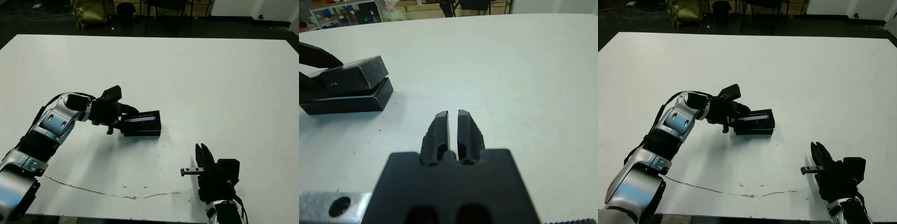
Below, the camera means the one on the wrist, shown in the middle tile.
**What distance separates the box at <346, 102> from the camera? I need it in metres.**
0.200

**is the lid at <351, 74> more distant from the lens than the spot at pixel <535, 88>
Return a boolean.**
false

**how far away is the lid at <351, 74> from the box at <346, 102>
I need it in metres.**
0.047

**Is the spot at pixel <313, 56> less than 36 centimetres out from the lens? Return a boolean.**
true

